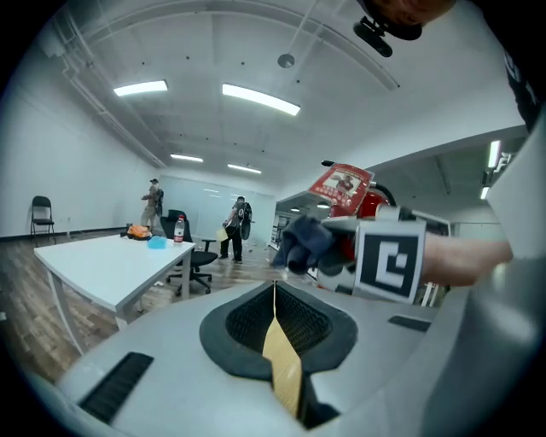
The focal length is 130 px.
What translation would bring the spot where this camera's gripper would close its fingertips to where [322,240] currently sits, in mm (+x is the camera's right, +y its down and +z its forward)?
(64, -21, 71)

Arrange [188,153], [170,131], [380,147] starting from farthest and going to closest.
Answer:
[188,153] > [170,131] > [380,147]

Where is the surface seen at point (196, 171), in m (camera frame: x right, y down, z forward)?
(-3.333, -2.002, 4.905)

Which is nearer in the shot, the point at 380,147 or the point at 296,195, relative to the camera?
the point at 380,147

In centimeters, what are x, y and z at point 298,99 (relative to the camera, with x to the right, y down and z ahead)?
(51.5, -254.9, 215.8)

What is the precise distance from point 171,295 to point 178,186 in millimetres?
4996

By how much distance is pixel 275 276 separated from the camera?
96.06 inches

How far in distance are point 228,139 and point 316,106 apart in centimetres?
316.6

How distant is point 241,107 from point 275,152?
7.071 feet

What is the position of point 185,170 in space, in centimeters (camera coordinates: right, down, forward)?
(-381.4, -207.8, 474.6)

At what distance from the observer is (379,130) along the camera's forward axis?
1530 millimetres

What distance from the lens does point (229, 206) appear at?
5.27 metres

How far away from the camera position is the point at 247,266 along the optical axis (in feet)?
9.05

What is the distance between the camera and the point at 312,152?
353.0 cm

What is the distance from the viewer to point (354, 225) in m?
0.17

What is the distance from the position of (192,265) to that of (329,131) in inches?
155.21

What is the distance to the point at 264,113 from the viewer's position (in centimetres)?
273.4

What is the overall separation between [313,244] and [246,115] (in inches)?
156.06

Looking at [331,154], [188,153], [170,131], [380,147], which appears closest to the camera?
[380,147]

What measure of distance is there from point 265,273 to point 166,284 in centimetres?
177.6

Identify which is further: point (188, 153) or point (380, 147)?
point (188, 153)

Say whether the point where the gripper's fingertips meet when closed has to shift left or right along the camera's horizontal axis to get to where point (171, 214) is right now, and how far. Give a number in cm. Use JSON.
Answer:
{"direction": "left", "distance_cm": 151.3}

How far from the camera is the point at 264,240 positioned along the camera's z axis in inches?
219.55

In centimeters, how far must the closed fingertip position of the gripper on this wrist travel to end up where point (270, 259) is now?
370.2

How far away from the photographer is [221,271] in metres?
2.21

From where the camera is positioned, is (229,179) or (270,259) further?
(229,179)

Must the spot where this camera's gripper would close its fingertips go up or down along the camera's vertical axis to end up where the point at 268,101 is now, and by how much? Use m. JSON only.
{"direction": "up", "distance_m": 1.822}
